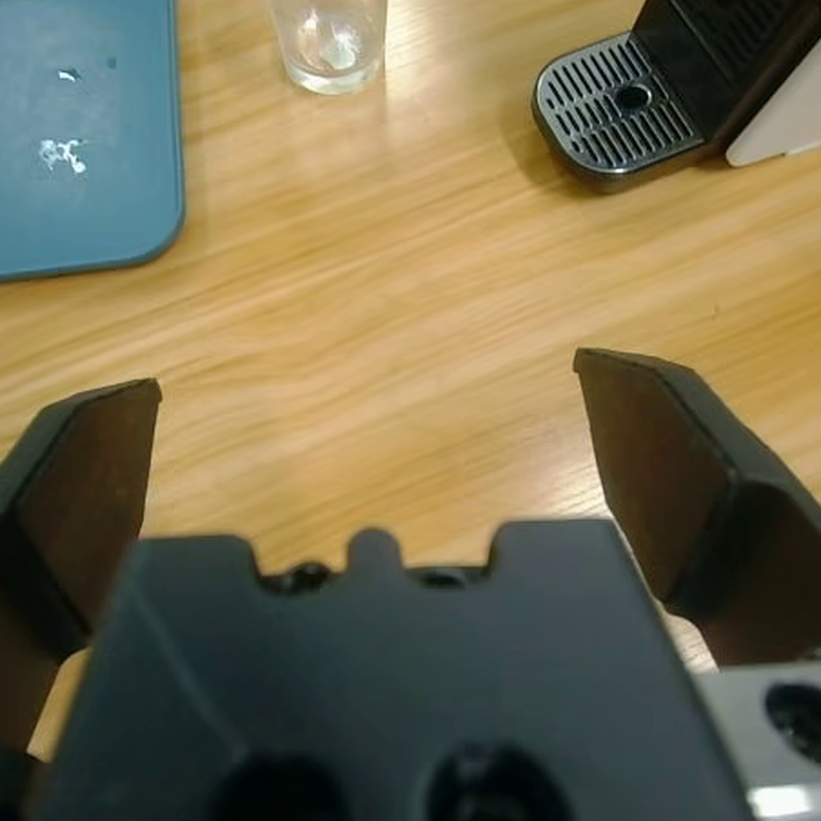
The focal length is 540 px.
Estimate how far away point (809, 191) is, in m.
0.31
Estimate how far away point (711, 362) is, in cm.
29.2
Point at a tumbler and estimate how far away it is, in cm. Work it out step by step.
Location: (326, 24)
Opposite edges: (275, 22), (385, 22)
Apparent size = 385 - 275 = 110 px
True size ≈ 6.3 cm
Distance = focal length × true size / apparent size = 540 × 6.3 / 110 = 30.9 cm
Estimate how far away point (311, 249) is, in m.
0.32
